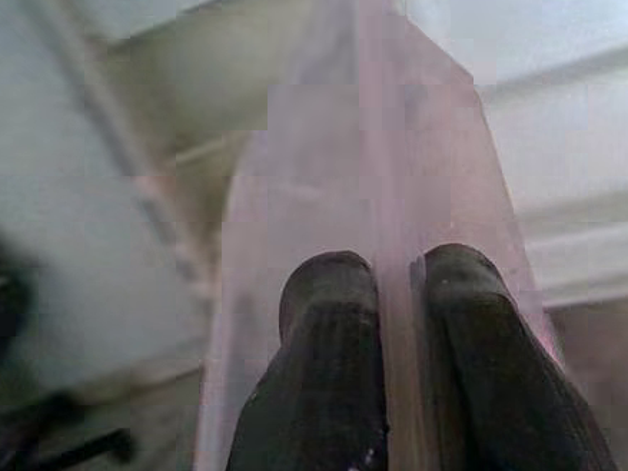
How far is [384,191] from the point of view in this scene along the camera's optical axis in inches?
4.14

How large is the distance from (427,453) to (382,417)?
0.039 ft

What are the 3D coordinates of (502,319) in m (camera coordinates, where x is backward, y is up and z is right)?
(-0.071, -0.011, 0.024)

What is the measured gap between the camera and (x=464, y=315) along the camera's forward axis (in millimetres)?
73

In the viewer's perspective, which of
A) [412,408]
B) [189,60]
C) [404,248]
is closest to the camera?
[412,408]

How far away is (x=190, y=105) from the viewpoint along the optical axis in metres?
0.931

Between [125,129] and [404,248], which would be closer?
[404,248]

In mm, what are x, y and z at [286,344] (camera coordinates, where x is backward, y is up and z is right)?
(-72, -13, -3)

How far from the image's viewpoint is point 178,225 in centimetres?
102.0

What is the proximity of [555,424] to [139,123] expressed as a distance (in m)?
0.973

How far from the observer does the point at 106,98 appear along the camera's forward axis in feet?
3.162

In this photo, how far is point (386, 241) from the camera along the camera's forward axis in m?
0.097

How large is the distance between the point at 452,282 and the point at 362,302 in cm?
1.5

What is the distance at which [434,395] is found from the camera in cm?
7.0

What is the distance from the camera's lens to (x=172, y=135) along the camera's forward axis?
95.9 cm

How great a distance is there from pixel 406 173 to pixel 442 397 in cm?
5.1

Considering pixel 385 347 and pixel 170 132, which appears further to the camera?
pixel 170 132

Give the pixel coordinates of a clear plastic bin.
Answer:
[374,159]
